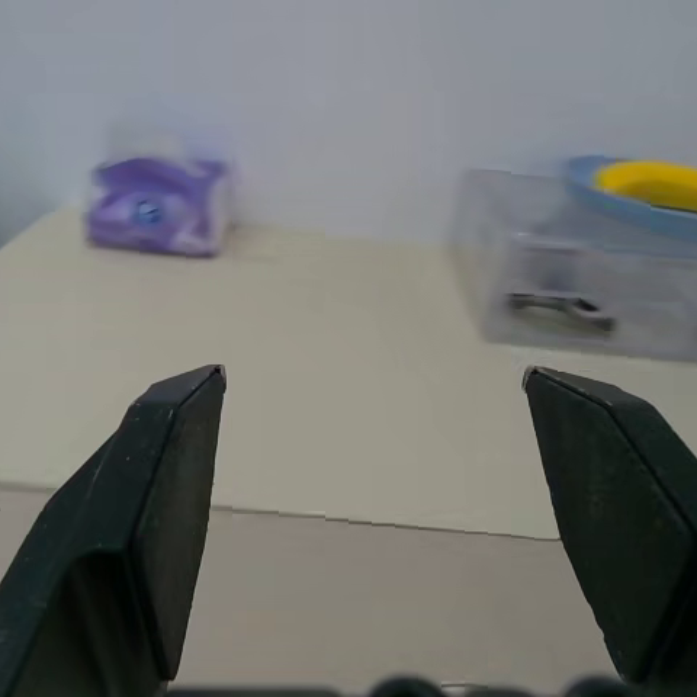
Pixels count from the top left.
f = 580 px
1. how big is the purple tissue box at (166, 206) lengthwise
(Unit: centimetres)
It's 13.5 cm long.
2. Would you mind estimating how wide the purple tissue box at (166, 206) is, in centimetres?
Just about 9.3 cm.
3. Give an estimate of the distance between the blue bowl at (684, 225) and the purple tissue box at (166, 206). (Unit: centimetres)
Roughly 45.6 cm.
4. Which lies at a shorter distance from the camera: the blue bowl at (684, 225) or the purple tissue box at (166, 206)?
The blue bowl is in front.
